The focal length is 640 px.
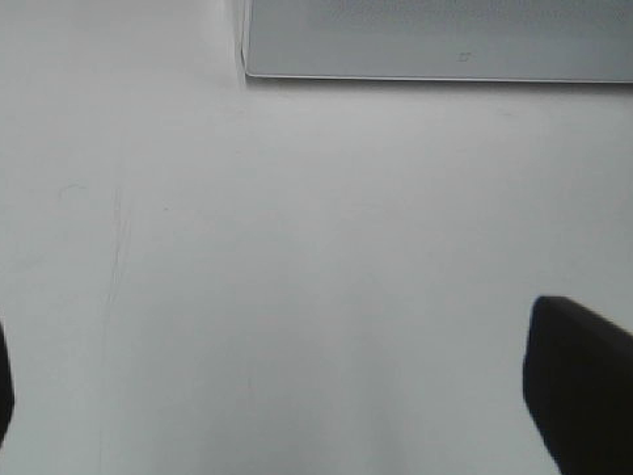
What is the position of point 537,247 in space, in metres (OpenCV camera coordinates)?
(0.155, 0.006, 0.470)

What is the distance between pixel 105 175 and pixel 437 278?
0.800 feet

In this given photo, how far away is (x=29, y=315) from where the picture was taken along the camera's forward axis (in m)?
0.386

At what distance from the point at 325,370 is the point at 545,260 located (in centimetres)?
18.0

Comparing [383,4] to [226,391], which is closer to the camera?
[226,391]

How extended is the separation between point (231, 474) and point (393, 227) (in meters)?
0.200

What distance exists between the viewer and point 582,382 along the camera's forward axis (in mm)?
108

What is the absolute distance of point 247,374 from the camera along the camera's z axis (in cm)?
38.4

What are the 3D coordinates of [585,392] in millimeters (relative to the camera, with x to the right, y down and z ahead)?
(42, 24, 107)

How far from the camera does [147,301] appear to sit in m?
0.402

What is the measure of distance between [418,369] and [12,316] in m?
0.246

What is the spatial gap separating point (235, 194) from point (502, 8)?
246mm

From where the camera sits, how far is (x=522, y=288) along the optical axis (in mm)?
447

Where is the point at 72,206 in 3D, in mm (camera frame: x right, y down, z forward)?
(-168, -21, 437)

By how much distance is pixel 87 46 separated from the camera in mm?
536

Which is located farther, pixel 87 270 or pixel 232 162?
pixel 232 162

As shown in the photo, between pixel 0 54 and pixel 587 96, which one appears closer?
pixel 0 54

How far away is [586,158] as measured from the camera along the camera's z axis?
53.0 centimetres

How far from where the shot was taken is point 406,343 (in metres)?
0.411

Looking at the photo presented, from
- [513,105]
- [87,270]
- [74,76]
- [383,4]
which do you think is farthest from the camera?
[513,105]

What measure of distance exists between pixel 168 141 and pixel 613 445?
0.427 m

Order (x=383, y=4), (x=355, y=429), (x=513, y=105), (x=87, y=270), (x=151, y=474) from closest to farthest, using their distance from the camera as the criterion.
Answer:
(x=151, y=474) → (x=355, y=429) → (x=87, y=270) → (x=383, y=4) → (x=513, y=105)

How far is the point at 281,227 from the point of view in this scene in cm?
45.0
